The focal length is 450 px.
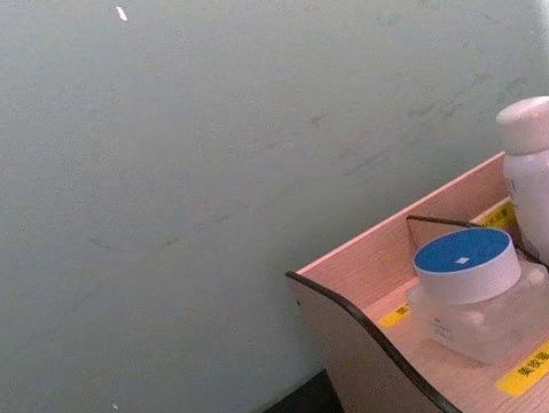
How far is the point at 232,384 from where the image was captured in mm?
428

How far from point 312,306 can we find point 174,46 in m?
0.222

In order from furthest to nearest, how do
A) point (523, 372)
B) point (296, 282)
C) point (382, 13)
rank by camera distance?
point (382, 13) > point (296, 282) > point (523, 372)

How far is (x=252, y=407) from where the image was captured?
0.437 metres

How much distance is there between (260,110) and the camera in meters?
0.382

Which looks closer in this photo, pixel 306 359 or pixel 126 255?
pixel 126 255

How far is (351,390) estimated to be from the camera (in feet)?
1.048

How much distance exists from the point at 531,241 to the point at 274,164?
0.207 meters

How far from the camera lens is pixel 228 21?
0.357 metres

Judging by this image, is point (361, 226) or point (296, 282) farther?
point (361, 226)

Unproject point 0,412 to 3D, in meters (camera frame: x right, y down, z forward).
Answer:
(-0.223, 0.168, 0.361)

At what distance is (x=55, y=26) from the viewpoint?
0.317 m

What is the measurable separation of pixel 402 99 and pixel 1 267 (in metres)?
0.370

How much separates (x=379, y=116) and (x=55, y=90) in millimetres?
275

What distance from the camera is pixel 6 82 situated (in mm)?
314

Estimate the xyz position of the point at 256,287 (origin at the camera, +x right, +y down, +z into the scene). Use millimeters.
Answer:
(-17, 74, 415)

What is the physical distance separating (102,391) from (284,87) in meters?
0.305

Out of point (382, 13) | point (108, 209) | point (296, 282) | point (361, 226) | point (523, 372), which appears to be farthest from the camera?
point (361, 226)

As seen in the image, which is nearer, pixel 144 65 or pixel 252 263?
pixel 144 65

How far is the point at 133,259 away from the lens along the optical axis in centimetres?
37.2

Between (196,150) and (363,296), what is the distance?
180 millimetres

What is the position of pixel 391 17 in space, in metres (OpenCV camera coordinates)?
(0.105, -0.169, 0.404)

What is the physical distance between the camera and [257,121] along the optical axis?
382 millimetres
